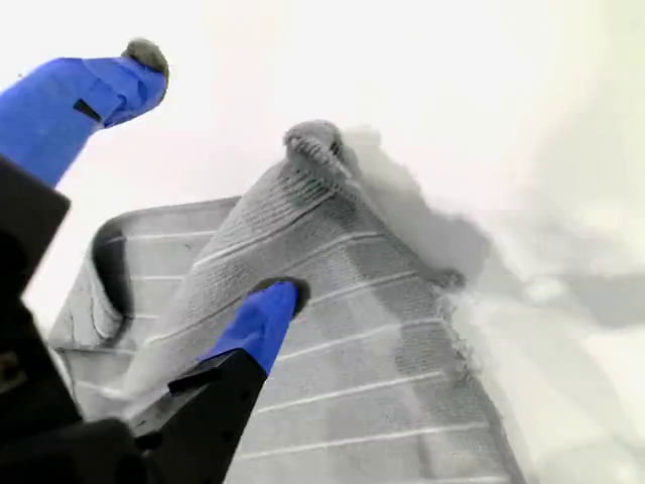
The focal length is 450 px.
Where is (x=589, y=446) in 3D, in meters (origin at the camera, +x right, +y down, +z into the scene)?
(0.091, 0.071, 0.158)

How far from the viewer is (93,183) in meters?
0.254

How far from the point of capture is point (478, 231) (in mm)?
162

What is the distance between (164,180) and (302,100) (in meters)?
0.089

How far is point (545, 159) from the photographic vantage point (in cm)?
14.8

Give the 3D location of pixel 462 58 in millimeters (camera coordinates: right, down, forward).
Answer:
(46, -62, 154)

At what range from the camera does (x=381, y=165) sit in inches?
6.88

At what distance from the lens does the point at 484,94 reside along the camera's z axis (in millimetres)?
153

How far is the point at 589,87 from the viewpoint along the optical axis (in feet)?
0.455

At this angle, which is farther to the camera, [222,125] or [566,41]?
[222,125]

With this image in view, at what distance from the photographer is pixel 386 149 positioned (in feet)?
0.567

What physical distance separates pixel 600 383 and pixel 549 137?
0.274 ft

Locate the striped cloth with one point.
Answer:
(372, 343)

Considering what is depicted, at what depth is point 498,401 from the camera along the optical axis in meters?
0.166

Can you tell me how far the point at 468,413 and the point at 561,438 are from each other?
3.5 cm

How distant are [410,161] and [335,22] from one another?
60mm
